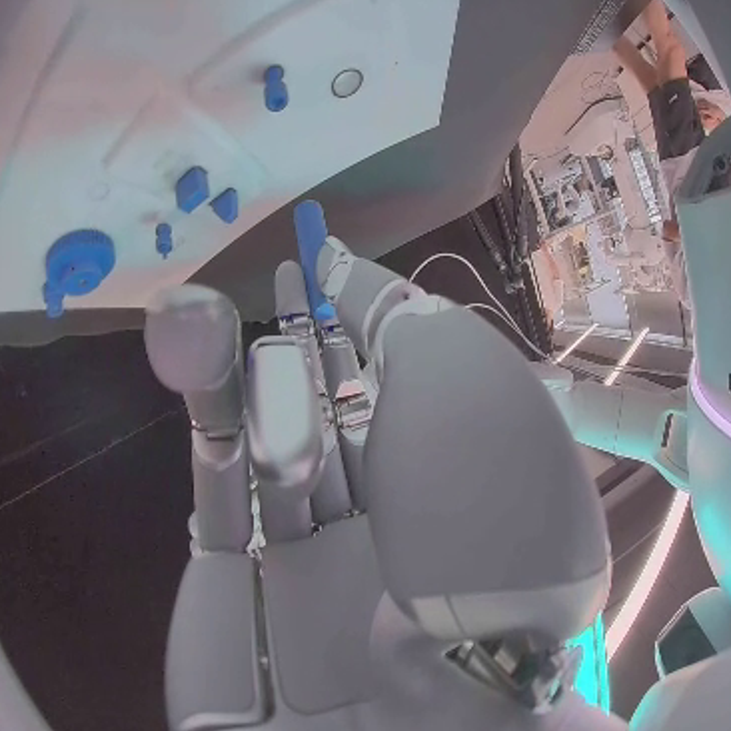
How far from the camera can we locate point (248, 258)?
13.58 inches

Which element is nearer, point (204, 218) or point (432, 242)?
point (204, 218)

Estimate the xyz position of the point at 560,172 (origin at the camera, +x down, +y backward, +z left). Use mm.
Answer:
(-2048, -2577, -2518)

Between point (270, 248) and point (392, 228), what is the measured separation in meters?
0.26

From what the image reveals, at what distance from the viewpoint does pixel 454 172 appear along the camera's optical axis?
0.36 meters

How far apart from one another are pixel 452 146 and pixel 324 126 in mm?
191

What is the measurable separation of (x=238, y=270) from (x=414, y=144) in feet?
0.89

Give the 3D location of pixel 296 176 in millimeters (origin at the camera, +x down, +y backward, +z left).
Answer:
(-140, -226, 68)

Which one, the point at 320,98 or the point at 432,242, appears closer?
the point at 320,98

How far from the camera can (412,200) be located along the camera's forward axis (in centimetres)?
41.1

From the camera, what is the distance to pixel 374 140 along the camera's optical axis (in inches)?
8.72

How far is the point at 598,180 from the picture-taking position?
212.5cm

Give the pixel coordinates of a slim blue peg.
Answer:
(308, 254)

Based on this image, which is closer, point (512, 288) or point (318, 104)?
point (318, 104)

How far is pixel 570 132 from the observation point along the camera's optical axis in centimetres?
171.6

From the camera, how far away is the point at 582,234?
8.367 feet

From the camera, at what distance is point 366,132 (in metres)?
0.21

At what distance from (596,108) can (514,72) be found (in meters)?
2.51
